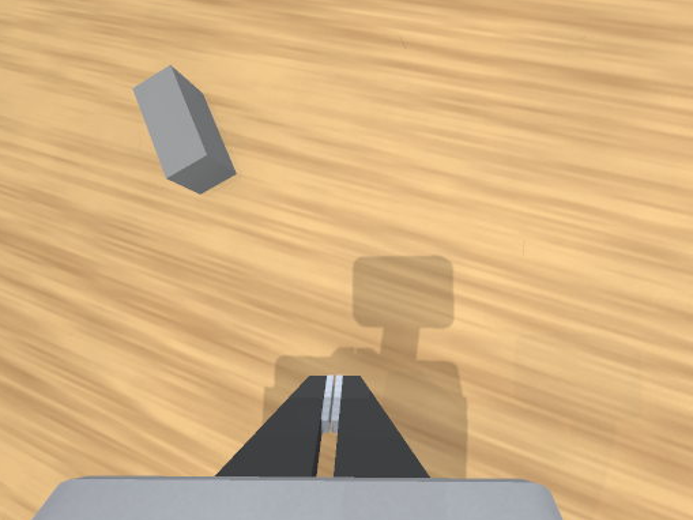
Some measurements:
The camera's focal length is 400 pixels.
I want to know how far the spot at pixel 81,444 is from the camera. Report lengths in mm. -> 221 mm
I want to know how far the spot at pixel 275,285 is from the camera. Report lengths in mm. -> 204 mm
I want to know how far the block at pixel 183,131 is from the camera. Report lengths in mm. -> 197 mm
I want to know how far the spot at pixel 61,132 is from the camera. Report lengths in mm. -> 253 mm
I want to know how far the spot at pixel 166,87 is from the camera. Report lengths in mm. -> 203 mm
